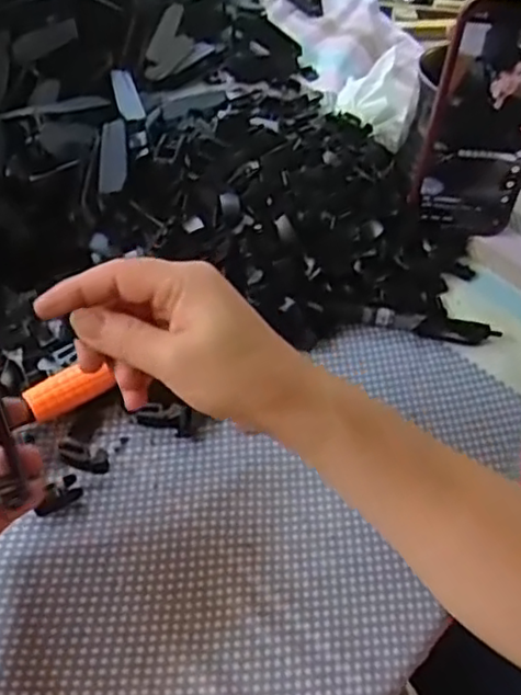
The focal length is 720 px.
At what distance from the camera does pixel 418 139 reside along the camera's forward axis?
1.830ft

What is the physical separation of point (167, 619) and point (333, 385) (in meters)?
0.143

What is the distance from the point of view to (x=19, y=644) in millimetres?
333

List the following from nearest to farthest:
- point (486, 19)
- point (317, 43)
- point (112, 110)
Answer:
point (486, 19)
point (112, 110)
point (317, 43)

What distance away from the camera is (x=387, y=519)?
1.119 ft

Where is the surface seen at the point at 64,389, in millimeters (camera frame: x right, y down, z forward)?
(-111, 24, 404)

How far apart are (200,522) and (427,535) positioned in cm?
11.9

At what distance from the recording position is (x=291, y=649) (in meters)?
0.344

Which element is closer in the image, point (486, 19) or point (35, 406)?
point (35, 406)

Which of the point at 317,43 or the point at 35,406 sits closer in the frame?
the point at 35,406

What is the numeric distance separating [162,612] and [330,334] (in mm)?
210

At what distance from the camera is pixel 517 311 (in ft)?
1.676

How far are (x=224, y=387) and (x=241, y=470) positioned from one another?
0.104 meters

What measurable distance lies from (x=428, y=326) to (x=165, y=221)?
18.9 cm

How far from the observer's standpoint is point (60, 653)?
33.3 cm

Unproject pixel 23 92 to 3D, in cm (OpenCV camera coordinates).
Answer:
(-18.1, -19.4, 55.5)

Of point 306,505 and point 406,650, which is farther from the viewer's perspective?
point 306,505

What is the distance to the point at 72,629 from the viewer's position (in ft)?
1.114

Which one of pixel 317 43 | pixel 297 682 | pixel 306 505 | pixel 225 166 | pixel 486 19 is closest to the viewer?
pixel 297 682

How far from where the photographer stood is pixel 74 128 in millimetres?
555

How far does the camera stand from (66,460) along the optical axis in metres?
0.391

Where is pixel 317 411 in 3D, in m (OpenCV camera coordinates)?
(0.025, 0.028, 0.318)

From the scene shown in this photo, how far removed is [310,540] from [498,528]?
3.84 inches
